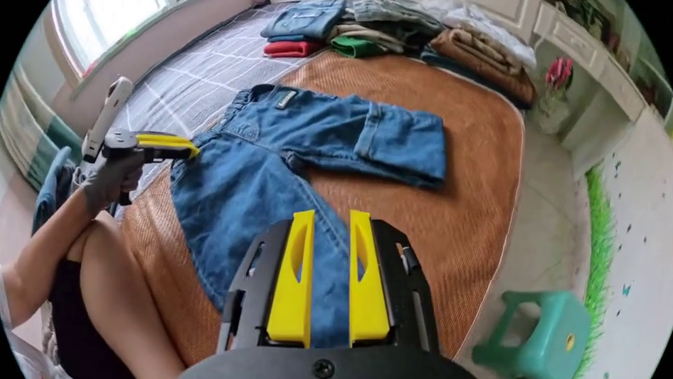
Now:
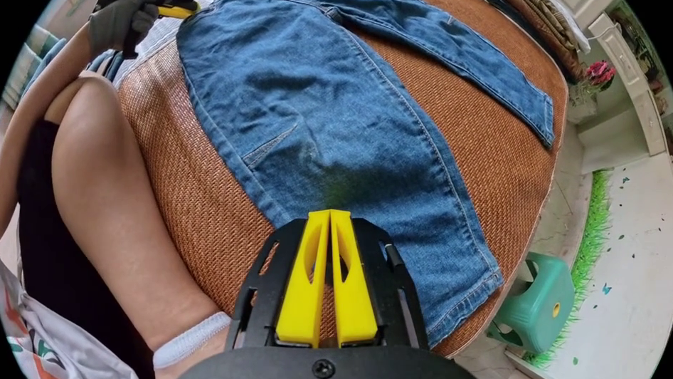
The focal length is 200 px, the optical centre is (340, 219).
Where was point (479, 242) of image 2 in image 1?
hidden
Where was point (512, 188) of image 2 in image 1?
[441, 288]
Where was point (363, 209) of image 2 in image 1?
hidden
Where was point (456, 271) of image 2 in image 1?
hidden
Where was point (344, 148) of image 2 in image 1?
hidden
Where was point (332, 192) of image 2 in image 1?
hidden
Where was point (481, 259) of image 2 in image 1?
hidden
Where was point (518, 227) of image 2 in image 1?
[454, 322]
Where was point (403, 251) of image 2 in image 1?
hidden
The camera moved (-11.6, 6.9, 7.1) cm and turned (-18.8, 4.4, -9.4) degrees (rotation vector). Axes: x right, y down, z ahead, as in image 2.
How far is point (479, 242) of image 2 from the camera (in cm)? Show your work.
In image 1: hidden, so can't triangulate
Depth ~ 18.5 cm
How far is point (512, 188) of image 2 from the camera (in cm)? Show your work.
In image 1: (441, 288)
Lens distortion: too large to triangulate
Depth ~ 20.1 cm
